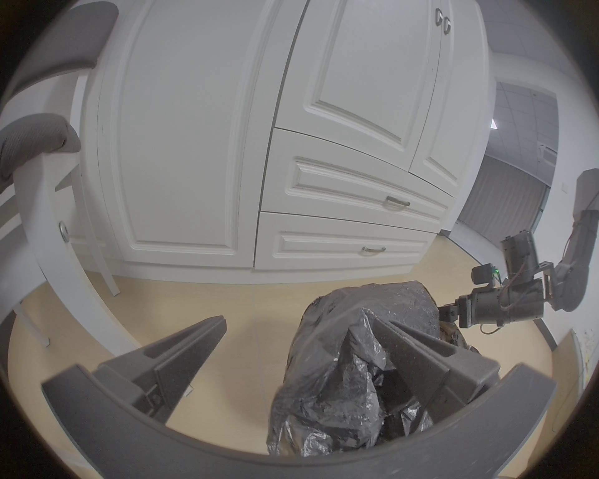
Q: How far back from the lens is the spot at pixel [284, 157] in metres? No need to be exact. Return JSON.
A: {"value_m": 0.31}
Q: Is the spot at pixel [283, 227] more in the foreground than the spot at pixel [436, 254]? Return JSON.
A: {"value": true}
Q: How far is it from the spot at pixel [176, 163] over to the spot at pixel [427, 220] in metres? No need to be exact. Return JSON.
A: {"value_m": 0.81}
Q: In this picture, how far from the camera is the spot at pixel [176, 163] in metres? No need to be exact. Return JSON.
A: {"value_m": 0.26}
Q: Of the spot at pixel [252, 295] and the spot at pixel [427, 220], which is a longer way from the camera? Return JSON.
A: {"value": "spot at pixel [427, 220]"}
